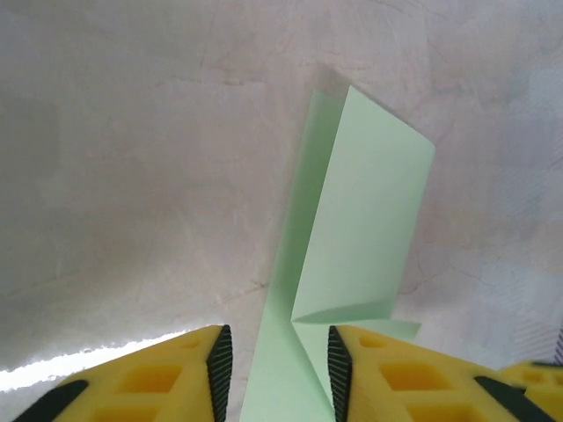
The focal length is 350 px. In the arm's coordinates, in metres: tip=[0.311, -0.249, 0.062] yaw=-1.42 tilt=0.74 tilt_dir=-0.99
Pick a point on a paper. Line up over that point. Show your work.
Paper: pixel (364, 163)
Spot straight below the gripper: (199, 292)
Offset right in the image ~ 0.092 m
Offset up in the image ~ 0.045 m
Image right, in the arm's axes = (cos(yaw), sin(yaw)) = (cos(-1.42), sin(-1.42)) = (0.150, -0.989)
Image up, in the arm's axes = (-sin(yaw), cos(yaw)) = (0.989, 0.150)
Move = offset right * image right + offset up * image up = 0.092 * (0.150, -0.989) + 0.045 * (0.989, 0.150) = (0.058, -0.084) m
Target = tip + move = (0.311, -0.249) + (0.058, -0.084) = (0.369, -0.333) m
Distance to move = sqrt(0.058**2 + (-0.084)**2) = 0.102 m
Lined up to begin with (within 0.02 m)? 0.102 >= 0.02, so no
